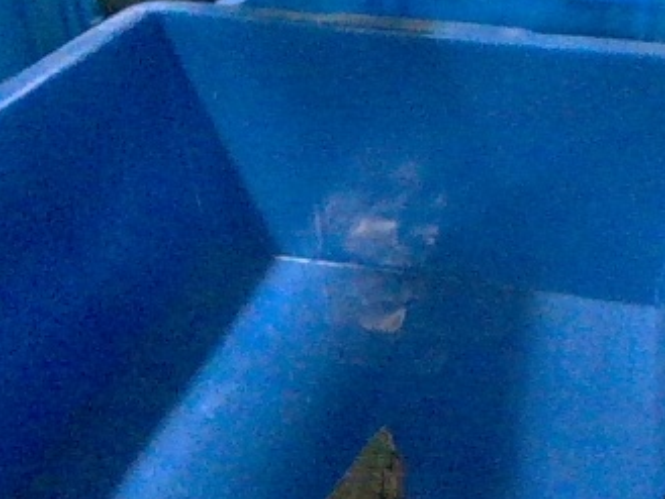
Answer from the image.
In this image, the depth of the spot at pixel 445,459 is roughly 0.418 m.
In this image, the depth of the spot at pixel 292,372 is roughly 0.480 m.
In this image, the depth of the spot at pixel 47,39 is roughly 0.922 m.
